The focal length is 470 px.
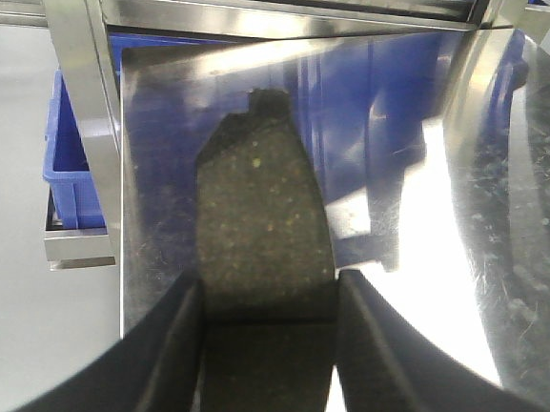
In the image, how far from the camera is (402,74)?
0.611 meters

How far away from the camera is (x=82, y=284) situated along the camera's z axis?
1350 mm

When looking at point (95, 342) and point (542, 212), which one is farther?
point (95, 342)

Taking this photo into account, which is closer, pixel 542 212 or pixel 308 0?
pixel 542 212

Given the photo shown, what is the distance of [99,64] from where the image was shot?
1.966 feet

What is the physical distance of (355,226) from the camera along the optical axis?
0.418 metres

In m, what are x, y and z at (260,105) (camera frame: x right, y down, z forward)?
(-0.004, -0.026, 0.119)

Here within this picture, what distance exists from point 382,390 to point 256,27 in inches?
24.22

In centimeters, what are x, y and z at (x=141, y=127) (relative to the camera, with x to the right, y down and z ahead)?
(-14.0, -8.2, 48.9)

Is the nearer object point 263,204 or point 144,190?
point 263,204

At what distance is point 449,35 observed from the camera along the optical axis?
69.9 centimetres

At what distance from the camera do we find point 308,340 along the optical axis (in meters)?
0.116

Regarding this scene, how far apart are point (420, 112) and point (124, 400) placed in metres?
0.544

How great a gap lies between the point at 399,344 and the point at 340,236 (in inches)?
12.83

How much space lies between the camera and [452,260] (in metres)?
0.402

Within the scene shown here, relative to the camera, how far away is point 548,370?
1.122ft

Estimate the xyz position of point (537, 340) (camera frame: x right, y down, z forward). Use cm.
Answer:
(19.4, 10.0, 35.8)

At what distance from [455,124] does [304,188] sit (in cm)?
48.4

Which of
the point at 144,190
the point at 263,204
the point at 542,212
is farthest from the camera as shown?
the point at 542,212

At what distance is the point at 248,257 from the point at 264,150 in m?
0.026

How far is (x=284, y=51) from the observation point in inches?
24.54

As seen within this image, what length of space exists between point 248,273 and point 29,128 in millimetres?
1944

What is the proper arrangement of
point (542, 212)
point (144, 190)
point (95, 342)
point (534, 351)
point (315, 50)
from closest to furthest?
point (534, 351) → point (144, 190) → point (542, 212) → point (315, 50) → point (95, 342)
